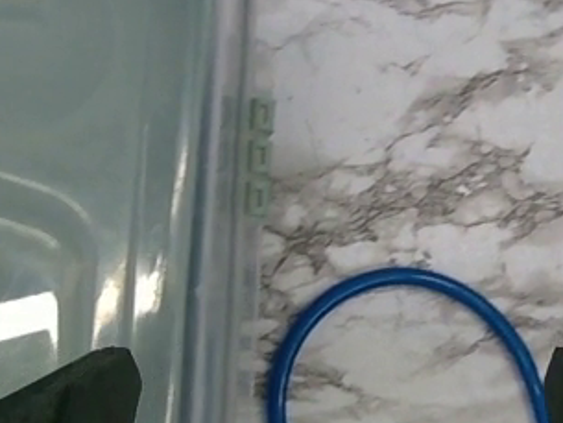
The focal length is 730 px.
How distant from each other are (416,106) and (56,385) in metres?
0.39

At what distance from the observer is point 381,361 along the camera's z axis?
448 mm

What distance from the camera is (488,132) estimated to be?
18.60 inches

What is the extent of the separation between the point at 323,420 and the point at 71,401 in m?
0.34

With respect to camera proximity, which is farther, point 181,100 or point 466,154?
point 466,154

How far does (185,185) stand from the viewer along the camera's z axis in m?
0.24

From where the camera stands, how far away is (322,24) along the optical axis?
0.47 m

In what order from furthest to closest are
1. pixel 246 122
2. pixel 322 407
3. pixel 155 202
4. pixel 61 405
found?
pixel 322 407 → pixel 246 122 → pixel 155 202 → pixel 61 405

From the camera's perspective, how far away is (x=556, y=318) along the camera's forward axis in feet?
1.51

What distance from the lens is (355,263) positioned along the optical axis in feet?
1.49

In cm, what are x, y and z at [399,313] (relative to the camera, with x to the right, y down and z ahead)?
(7.6, 6.5, 45.3)

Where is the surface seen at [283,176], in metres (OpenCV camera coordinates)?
(0.002, -0.021, 0.458)

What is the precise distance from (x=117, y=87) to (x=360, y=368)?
0.27 meters

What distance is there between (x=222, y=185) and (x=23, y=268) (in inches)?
4.15

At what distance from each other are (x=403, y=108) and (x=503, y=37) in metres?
0.09

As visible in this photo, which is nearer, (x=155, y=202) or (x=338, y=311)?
(x=155, y=202)

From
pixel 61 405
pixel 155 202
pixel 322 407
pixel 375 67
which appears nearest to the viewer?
pixel 61 405

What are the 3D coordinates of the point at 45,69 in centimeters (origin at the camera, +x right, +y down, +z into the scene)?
(-7.2, -4.3, 23.9)

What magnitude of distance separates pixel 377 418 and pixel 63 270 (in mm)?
269

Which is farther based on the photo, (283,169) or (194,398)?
(283,169)

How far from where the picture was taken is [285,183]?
45.8cm

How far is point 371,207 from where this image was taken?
1.510 feet

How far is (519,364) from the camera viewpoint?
0.45 meters
